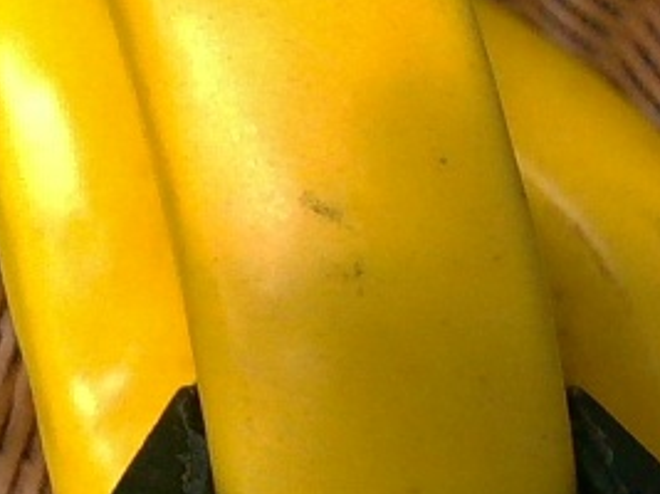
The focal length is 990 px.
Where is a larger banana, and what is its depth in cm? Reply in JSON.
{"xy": [379, 381], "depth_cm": 7.7}
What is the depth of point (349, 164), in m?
0.080
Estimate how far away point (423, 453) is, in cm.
7.7
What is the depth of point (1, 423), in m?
0.190
